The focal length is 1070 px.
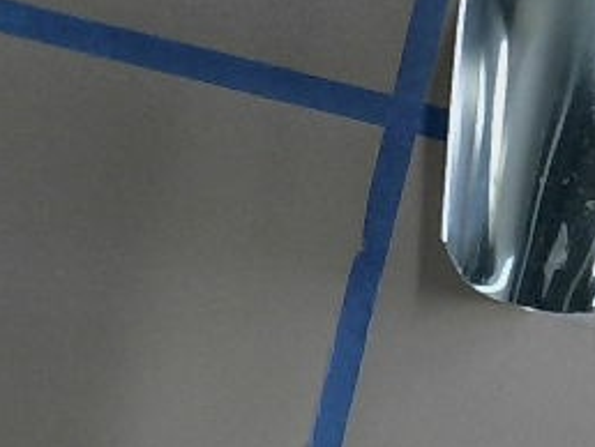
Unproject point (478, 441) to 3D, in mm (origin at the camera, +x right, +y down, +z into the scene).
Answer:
(57, 68, 328)

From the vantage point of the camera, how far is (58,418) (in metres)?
0.325

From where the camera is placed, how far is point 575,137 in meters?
0.311

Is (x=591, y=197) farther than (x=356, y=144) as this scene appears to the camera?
No

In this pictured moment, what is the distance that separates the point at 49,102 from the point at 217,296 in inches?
3.00

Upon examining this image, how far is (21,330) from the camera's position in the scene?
32.6 centimetres

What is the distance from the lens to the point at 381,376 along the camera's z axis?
12.94 inches

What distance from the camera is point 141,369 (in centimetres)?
32.7

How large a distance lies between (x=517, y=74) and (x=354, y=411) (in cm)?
11.3

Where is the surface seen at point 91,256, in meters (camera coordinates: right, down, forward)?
(-0.062, 0.010, 0.328)

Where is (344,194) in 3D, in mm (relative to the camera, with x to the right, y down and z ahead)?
(15, -9, 332)

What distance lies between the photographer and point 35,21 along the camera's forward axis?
1.089ft

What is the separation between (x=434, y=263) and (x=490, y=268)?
1.9 centimetres

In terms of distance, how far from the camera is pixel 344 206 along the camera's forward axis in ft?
1.087

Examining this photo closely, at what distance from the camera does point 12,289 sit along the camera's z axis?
0.327m

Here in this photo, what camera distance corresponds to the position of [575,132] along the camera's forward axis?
12.25 inches

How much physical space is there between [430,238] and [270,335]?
5.8 cm

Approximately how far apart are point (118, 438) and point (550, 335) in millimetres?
138

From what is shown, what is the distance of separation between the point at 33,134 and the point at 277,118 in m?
0.073

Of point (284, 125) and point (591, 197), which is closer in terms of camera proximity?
point (591, 197)
